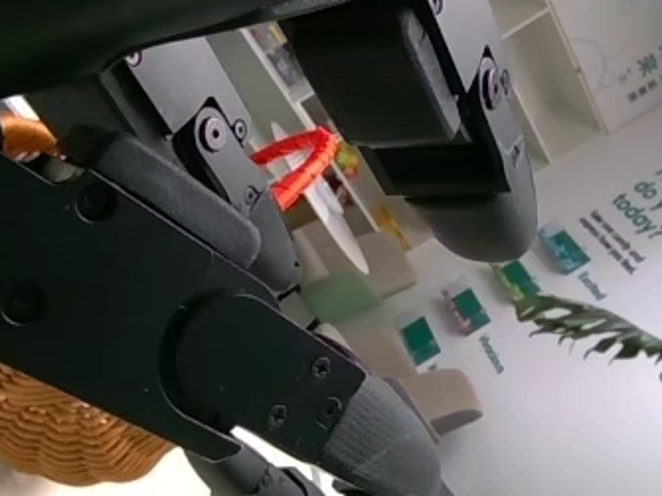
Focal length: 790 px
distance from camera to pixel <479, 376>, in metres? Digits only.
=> 3.352
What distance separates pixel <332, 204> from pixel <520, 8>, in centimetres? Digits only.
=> 155.2
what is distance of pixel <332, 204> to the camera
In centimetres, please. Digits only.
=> 311.0
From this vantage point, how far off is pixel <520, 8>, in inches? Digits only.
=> 149.5
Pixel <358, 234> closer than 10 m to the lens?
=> Yes.
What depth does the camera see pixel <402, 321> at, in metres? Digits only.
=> 3.866
